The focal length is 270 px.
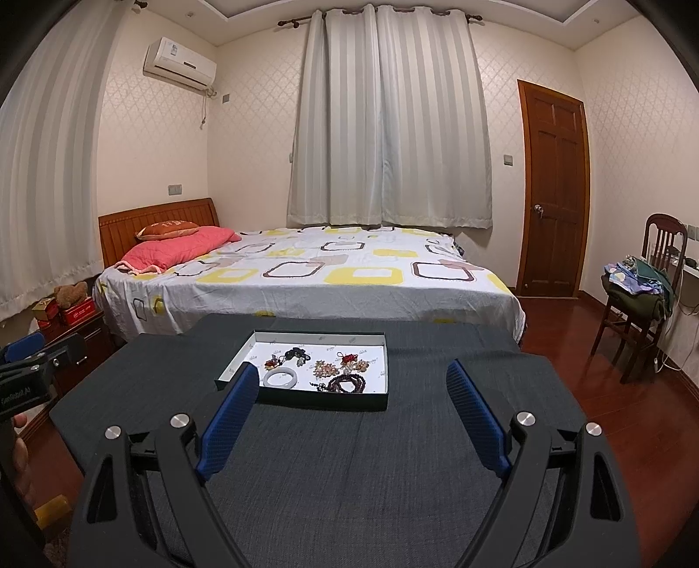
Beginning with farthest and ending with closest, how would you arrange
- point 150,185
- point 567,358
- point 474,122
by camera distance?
point 474,122, point 150,185, point 567,358

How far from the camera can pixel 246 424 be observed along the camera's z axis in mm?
388

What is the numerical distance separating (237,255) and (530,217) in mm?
2289

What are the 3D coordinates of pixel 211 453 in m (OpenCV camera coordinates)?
(-0.044, 0.050, 0.064)

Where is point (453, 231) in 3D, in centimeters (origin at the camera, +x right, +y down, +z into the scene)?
(81.9, -51.6, 205.1)

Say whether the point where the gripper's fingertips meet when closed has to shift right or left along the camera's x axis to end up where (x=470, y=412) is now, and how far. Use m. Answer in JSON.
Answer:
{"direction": "right", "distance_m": 0.043}

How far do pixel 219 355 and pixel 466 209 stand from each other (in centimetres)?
199.8

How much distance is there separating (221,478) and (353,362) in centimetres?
35.4

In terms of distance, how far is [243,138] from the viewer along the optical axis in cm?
202.7

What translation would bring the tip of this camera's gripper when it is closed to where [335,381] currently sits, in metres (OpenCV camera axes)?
(-0.035, 0.131, 0.365)

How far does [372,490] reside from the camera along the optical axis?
0.280 meters

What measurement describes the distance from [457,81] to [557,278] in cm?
201.6

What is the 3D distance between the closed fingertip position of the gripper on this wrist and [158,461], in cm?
9.8

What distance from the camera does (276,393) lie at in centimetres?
43.6

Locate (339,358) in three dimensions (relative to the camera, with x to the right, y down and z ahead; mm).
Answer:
(-31, 140, 575)

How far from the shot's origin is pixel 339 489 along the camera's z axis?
284mm

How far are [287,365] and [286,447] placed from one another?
0.220 metres

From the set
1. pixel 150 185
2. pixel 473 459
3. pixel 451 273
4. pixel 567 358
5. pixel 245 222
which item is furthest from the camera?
pixel 245 222

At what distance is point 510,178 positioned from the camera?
182.9 centimetres

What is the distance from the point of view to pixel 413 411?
41.7cm

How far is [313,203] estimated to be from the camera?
2105 mm

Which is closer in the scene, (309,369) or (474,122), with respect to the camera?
(309,369)

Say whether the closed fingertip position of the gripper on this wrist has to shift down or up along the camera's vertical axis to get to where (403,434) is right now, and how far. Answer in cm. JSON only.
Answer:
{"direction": "down", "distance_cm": 18.1}

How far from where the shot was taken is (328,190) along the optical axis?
2.058 metres

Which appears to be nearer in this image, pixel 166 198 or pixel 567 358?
pixel 567 358

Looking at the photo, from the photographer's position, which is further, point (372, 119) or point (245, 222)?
point (245, 222)

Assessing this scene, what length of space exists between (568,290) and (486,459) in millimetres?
2918
